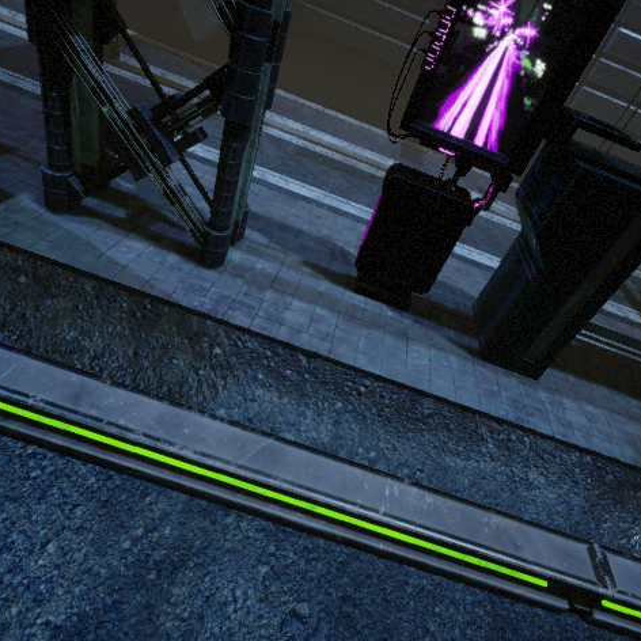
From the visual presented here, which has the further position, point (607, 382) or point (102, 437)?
point (607, 382)

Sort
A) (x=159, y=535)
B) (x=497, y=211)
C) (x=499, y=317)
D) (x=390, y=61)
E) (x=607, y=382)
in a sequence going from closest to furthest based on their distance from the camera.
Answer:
(x=159, y=535)
(x=499, y=317)
(x=607, y=382)
(x=497, y=211)
(x=390, y=61)

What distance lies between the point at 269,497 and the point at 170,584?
4.58 feet

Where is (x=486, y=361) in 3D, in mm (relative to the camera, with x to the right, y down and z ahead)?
(2971, 745, 7618)

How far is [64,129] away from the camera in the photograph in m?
6.56

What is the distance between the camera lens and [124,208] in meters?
7.93

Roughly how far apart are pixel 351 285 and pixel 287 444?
11.9ft

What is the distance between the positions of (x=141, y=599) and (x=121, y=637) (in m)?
0.35

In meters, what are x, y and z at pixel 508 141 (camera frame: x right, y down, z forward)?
(2.76, -2.61, 6.30)

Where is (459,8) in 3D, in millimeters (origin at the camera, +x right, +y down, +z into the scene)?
(1775, -3946, 5506)

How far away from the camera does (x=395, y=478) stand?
5.63 m

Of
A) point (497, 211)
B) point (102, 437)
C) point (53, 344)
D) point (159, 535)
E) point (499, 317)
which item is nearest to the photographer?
point (159, 535)

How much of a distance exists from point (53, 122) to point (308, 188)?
5959 millimetres

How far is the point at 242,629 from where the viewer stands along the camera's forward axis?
4539mm

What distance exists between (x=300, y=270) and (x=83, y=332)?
3.66m

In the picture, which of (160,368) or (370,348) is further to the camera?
(370,348)

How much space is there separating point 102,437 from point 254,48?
16.8 ft

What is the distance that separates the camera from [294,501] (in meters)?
5.54

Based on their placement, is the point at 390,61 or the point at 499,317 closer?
the point at 499,317

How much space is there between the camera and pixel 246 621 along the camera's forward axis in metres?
4.60

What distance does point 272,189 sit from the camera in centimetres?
1043

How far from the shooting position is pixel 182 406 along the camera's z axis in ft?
18.2

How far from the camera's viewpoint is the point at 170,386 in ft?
20.8
